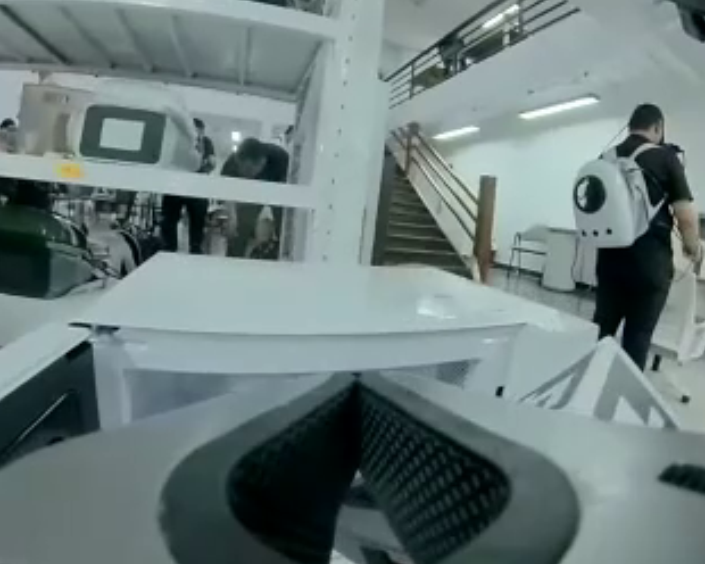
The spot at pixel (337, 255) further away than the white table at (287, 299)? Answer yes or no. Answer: yes
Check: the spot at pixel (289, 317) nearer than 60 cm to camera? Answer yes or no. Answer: yes
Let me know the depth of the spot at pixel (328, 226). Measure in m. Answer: 0.779
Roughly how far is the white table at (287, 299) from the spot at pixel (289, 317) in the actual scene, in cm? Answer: 5.4
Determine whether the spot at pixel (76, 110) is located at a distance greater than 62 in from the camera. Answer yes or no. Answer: no
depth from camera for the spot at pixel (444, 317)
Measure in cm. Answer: 29.8
